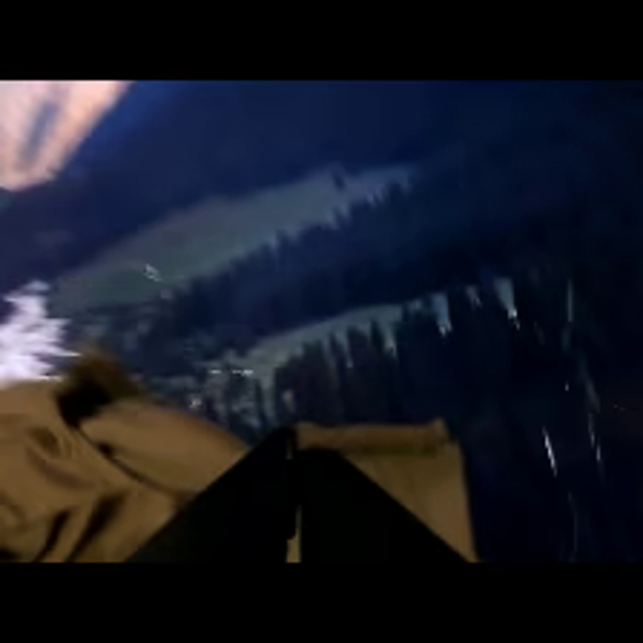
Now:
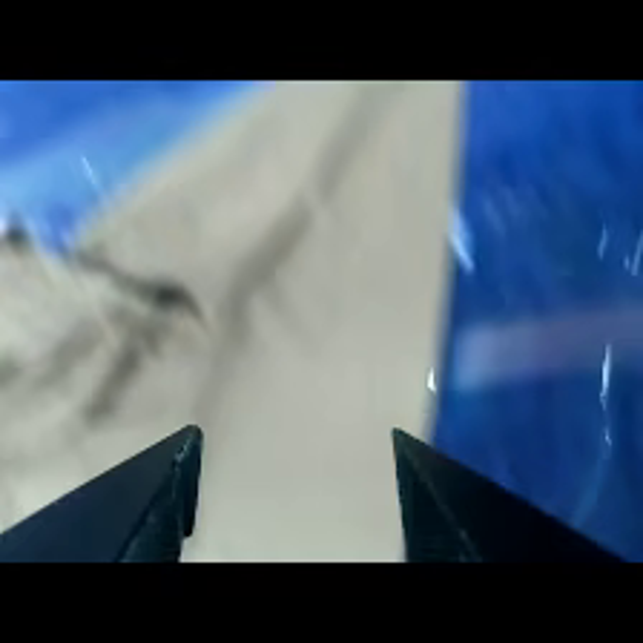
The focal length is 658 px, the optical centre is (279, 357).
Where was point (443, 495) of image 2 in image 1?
on the gripper
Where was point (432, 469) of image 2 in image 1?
on the gripper
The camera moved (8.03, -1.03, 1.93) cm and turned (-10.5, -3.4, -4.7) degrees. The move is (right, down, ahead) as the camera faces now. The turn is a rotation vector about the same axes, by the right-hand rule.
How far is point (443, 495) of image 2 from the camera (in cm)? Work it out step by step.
In image 1: it moves with the camera, so can't triangulate
Estimated depth ≈ 12.5 cm
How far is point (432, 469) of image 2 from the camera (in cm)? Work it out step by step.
In image 1: it moves with the camera, so can't triangulate
Estimated depth ≈ 13.7 cm
